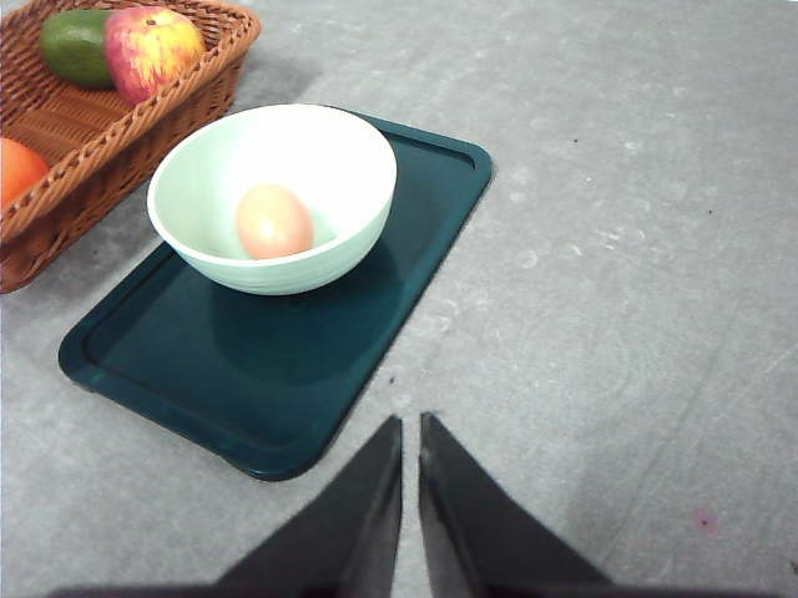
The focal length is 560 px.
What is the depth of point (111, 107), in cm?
44.3
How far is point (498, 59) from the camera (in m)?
0.491
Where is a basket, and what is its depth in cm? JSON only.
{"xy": [104, 146], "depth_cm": 33.0}
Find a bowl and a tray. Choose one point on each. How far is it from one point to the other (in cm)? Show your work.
Bowl: pixel (322, 152), depth: about 34.2 cm
Tray: pixel (256, 376), depth: about 29.8 cm
Difference across the image: about 13.3 cm
Depth difference = 34.2 - 29.8 = 4.4 cm
Distance = sqrt(difference across the image^2 + depth difference^2) = sqrt(13.3^2 + 4.4^2) = 14.0 cm
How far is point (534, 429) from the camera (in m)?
0.280
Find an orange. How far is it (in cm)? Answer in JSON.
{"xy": [23, 165], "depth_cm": 33.8}
